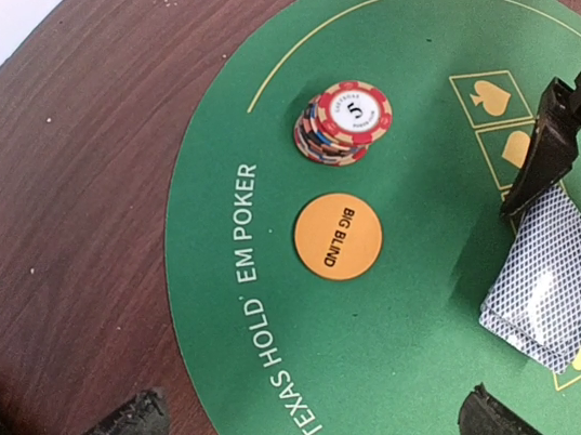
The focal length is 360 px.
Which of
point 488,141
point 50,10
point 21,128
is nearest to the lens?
point 488,141

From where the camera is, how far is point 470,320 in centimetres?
18.5

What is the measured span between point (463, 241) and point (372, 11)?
0.617 ft

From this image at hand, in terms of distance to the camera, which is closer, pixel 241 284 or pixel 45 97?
pixel 241 284

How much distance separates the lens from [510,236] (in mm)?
197

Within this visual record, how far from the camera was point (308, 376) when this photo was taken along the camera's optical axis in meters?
0.18

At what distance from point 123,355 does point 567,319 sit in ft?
0.82

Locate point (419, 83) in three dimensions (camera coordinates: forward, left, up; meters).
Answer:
(0.229, -0.088, 0.093)

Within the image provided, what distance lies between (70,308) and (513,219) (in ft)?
0.95

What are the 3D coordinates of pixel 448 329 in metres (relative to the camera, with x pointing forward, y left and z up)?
(0.185, -0.089, -0.063)

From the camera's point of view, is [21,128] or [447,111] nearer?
[447,111]

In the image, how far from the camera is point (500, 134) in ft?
0.70

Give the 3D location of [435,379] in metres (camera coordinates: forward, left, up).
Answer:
(0.178, -0.080, -0.090)

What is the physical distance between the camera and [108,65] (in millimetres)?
258

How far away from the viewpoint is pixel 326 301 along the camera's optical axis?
7.67 inches

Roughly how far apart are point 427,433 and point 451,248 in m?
0.11

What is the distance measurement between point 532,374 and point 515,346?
0.108 feet

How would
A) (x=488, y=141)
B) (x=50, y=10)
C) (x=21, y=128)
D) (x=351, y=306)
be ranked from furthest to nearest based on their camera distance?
(x=50, y=10) > (x=21, y=128) > (x=488, y=141) > (x=351, y=306)

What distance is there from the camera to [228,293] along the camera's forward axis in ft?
0.66

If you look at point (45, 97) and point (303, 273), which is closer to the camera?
point (303, 273)

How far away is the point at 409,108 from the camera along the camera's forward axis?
0.22 meters

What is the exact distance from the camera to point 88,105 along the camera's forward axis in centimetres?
24.8

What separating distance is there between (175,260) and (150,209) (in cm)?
3.9
